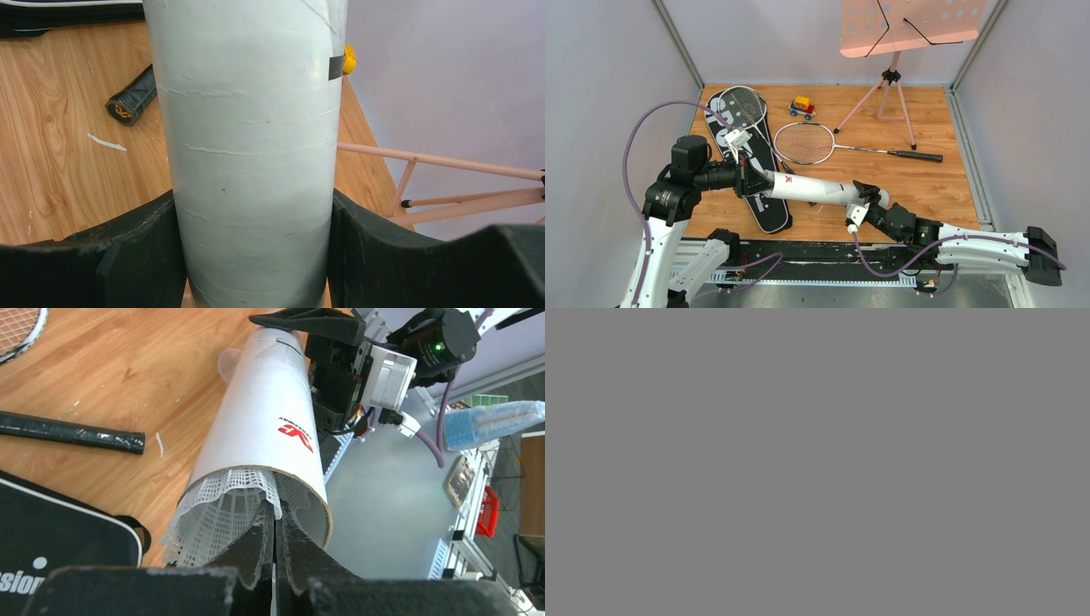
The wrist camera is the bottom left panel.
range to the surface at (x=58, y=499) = 344 mm
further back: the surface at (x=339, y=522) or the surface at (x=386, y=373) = The surface at (x=339, y=522)
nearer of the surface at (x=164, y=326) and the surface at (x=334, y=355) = The surface at (x=334, y=355)
